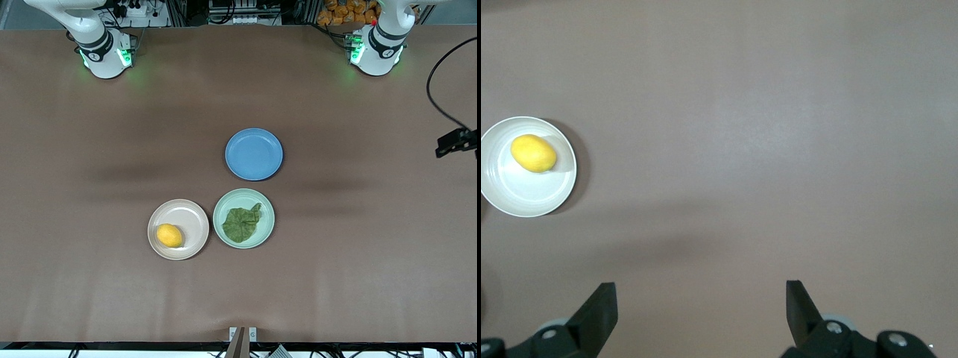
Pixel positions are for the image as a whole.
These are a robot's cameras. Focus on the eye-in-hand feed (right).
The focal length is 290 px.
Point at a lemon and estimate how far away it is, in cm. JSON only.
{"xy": [533, 152], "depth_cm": 52.6}
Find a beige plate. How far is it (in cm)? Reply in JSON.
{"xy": [525, 198], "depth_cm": 58.5}
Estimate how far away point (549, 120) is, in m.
0.582
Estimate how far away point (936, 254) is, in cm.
61.3
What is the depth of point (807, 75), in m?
0.587
